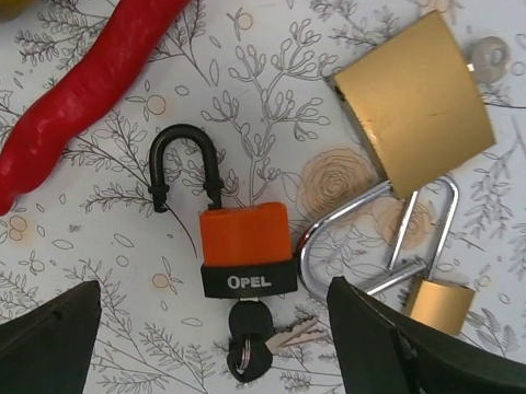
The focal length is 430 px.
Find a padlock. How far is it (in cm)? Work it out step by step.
Location: (409, 95)
Endpoints: (390, 39), (467, 158)
Span in the image = √((467 - 390)² + (158 - 39)²) = 142 px
Actual span ≈ 6.5 cm
Distance = focal length × actual span / span in the image = 430 × 6.5 / 142 = 19.7 cm
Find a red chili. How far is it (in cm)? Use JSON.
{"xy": [98, 82], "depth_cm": 18.4}
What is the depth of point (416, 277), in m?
0.227
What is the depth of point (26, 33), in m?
0.193
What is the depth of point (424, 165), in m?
0.195
